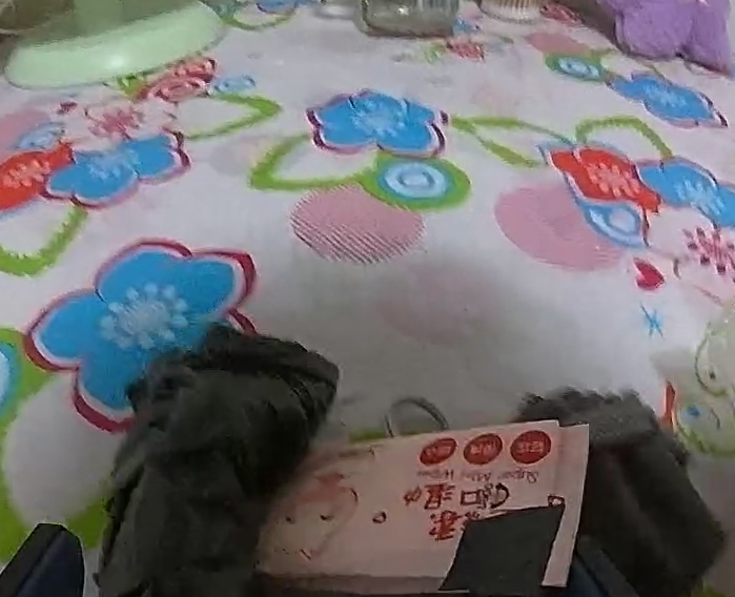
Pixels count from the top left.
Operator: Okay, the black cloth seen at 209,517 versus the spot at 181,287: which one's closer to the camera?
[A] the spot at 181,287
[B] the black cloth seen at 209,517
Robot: B
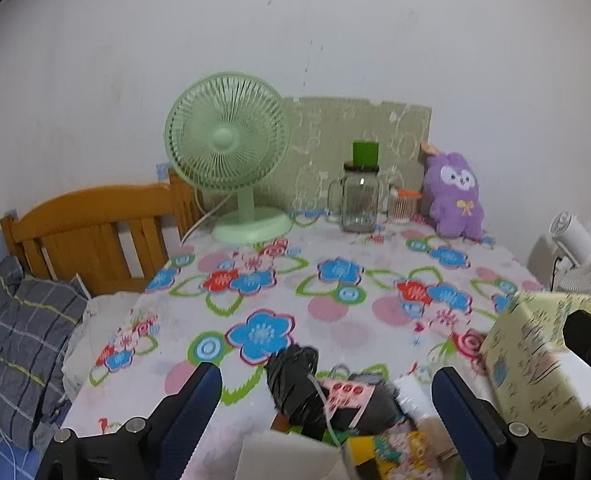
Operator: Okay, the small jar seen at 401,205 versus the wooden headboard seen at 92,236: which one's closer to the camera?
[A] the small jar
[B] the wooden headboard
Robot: A
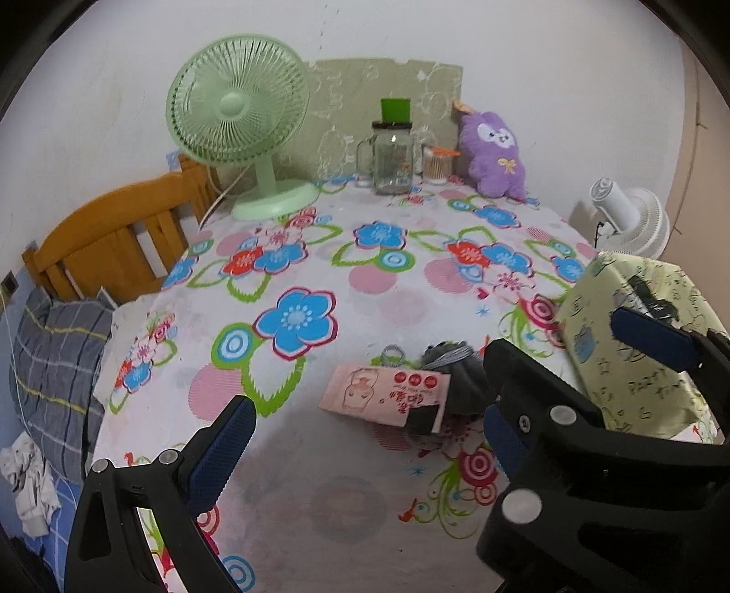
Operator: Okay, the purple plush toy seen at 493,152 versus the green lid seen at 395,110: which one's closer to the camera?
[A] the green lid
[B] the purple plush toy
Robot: A
